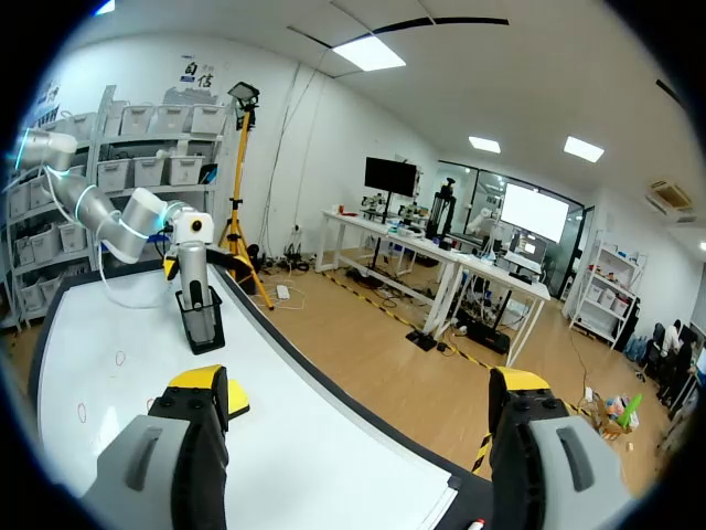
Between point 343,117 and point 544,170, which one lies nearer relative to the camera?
point 343,117

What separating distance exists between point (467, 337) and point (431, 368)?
697mm

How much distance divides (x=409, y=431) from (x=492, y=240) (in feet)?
5.824

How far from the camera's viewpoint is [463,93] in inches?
85.54

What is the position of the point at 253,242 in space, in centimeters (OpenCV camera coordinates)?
(-123.7, -32.7, 251.9)

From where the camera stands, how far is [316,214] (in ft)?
10.259

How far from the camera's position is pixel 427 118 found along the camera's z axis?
344.0cm

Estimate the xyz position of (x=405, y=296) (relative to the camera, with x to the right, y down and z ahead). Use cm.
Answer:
(53.5, 29.9, 262.1)

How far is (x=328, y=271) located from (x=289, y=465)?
106.78 inches

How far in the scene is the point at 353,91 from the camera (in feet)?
9.035

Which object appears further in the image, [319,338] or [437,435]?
[319,338]

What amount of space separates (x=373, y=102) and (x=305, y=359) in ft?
13.210

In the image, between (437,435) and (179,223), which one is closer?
(179,223)

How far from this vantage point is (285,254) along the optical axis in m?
2.932

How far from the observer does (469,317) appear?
2.283 metres

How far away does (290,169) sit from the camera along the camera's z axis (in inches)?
101.26

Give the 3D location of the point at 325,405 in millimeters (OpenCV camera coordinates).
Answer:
(-50, 208, 313)

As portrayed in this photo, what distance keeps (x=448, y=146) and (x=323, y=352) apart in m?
5.250

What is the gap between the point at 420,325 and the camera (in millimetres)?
2094

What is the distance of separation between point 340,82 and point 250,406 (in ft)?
12.013

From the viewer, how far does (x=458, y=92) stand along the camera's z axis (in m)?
2.203

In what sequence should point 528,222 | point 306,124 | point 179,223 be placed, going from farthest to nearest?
1. point 306,124
2. point 528,222
3. point 179,223

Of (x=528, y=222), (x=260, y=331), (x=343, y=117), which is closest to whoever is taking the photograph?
(x=260, y=331)
